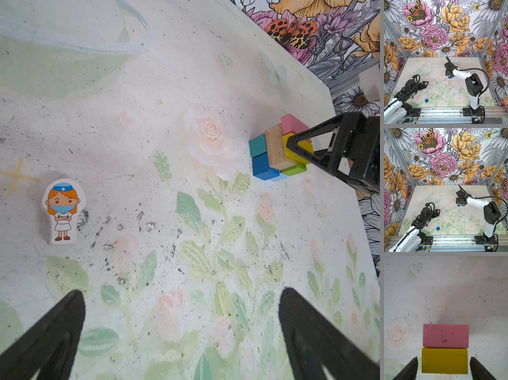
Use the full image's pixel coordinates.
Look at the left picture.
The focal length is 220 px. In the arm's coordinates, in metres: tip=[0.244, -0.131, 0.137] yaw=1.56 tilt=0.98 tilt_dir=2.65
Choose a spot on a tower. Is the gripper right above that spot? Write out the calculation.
Tower: pixel (280, 149)
Going straight down, the gripper lands at: (98, 286)
Gap right in the picture ≈ 0.231 m
Gap up in the picture ≈ 0.169 m
Picture right, in the arm's axes = (cos(yaw), sin(yaw)) = (cos(1.56), sin(1.56)) = (0.011, 1.000)
Picture up, in the arm's axes = (-sin(yaw), cos(yaw)) = (-1.000, 0.011)
Move = gap right × picture right + gap up × picture up = 0.231 × (0.011, 1.000) + 0.169 × (-1.000, 0.011) = (-0.166, 0.233) m
Target = tip + move = (0.244, -0.131) + (-0.166, 0.233) = (0.078, 0.102) m
Length of the move = √((-0.166)² + 0.233²) = 0.286 m
Lined up (within 0.02 m)? 0.286 ≥ 0.02, so no
